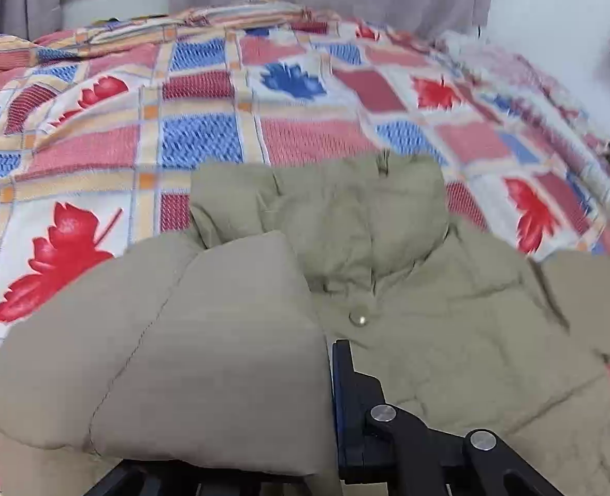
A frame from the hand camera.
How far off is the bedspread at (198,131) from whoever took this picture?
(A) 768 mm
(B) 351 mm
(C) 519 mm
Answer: (B)
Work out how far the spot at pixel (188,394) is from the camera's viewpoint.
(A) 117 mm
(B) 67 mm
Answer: (B)
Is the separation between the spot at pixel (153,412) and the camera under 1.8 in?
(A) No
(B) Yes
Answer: (A)
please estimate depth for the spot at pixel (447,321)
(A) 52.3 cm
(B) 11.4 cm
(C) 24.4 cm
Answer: (C)
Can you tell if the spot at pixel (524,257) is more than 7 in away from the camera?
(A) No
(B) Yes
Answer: (B)
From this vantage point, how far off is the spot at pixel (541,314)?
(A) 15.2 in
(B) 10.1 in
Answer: (B)
